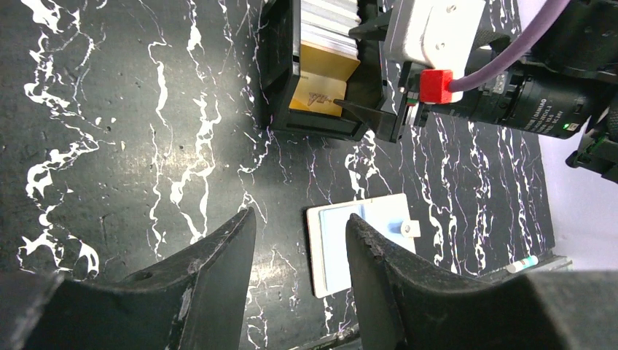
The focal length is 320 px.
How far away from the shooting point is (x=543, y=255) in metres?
0.64

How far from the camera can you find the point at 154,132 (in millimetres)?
300

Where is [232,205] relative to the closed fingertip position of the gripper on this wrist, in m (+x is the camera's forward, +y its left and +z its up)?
(0.181, 0.072, -0.011)

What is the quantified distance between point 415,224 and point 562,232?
1.657 feet

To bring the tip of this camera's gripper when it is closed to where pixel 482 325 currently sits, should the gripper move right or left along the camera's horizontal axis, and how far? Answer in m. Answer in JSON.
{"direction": "right", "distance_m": 0.026}

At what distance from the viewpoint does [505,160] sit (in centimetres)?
60.7

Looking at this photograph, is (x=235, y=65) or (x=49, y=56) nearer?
(x=49, y=56)

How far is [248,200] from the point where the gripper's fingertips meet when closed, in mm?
199

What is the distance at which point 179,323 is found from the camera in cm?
6.1

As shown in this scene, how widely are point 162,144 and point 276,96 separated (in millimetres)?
125

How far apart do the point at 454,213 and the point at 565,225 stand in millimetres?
372

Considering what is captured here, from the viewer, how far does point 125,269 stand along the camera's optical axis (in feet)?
0.91

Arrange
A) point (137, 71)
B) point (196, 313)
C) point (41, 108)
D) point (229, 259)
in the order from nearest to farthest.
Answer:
point (196, 313)
point (229, 259)
point (41, 108)
point (137, 71)

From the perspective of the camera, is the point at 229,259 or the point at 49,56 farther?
the point at 49,56

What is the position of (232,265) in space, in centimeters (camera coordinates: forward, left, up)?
(10.3, 2.3, -2.8)

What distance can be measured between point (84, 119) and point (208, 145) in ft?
0.36

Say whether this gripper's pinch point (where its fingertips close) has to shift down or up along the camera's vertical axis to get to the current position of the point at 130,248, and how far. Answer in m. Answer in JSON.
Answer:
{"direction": "down", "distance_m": 0.045}

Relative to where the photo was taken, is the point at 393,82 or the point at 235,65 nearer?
the point at 235,65

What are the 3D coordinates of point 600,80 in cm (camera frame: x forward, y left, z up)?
(21.2, -20.2, 6.6)

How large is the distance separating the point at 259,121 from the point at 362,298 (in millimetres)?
280

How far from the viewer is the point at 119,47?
0.957 ft

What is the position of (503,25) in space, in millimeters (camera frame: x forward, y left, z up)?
(658, -423, 322)

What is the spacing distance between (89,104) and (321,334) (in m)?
0.34

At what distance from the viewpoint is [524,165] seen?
0.64 meters

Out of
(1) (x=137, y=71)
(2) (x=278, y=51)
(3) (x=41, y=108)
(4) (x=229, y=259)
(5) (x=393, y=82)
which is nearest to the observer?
(4) (x=229, y=259)

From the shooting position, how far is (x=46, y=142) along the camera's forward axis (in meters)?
0.26

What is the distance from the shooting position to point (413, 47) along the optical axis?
0.18 metres
